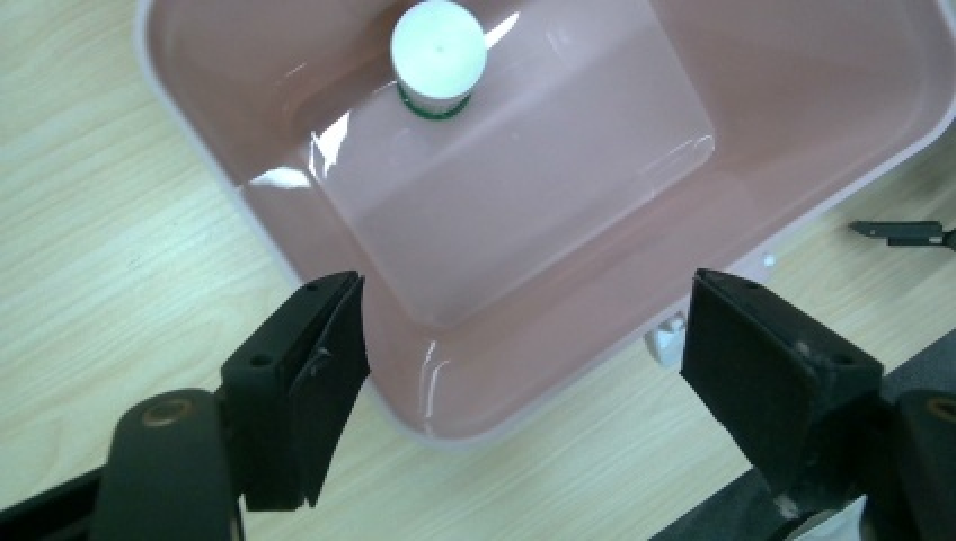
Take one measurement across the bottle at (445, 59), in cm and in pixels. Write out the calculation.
True span ≈ 3.9 cm
Edges: (391, 59), (485, 59)
Span in pixels = 485 - 391 = 94 px
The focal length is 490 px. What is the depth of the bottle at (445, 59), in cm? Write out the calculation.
Depth = focal length · true span / span in pixels = 490 · 3.9 / 94 = 20.3 cm
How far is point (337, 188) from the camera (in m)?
0.256
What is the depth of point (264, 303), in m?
0.258
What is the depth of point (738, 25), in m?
0.231
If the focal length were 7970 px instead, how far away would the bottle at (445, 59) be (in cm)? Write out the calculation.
Depth = focal length · true span / span in pixels = 7970 · 3.9 / 94 = 330.7 cm
